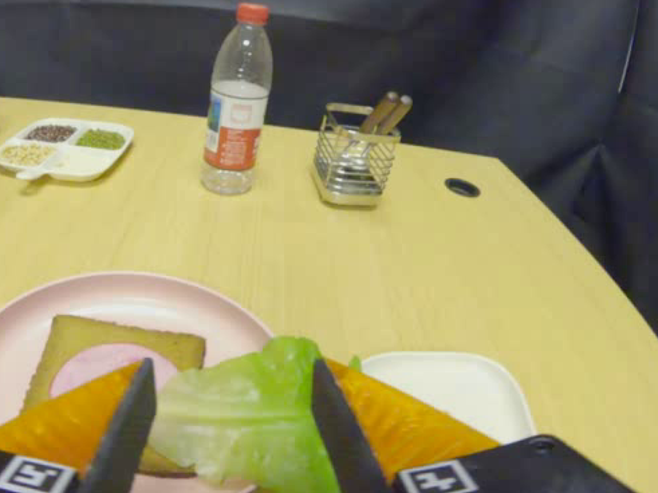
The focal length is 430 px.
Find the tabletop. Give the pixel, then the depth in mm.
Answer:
[241,236], 414 mm

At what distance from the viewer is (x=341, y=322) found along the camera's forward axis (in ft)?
1.129

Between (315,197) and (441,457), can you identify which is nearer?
(441,457)

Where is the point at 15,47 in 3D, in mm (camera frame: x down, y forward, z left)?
(-421, 576, 594)

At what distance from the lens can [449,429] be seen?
0.357ft

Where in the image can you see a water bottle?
(237, 103)

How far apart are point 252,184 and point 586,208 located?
0.800 m

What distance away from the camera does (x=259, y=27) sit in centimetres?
37.2

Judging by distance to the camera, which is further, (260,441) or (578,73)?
(578,73)

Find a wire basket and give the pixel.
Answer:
[355,158]

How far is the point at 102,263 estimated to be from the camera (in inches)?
13.20

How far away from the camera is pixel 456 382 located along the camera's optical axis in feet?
0.987

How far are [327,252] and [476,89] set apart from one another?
0.612m

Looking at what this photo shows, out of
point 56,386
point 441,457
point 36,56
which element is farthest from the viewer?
point 36,56

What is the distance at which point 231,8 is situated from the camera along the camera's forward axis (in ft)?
2.103

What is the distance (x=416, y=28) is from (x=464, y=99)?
19.7cm

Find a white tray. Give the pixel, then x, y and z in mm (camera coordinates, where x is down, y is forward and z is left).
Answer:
(456,390), at (124, 294, -97)

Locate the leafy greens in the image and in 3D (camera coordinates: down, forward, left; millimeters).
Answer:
[248,426], at (110, 205, 37)

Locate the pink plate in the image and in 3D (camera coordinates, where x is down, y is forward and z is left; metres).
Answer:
(2, 346), at (0.086, 0.214, 0.203)

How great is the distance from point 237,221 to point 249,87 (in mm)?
159

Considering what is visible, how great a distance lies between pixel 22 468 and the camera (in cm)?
6.2

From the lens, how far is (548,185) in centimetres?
92.0

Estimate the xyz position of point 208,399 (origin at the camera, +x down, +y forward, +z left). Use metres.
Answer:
(0.098, 0.214, 0.060)
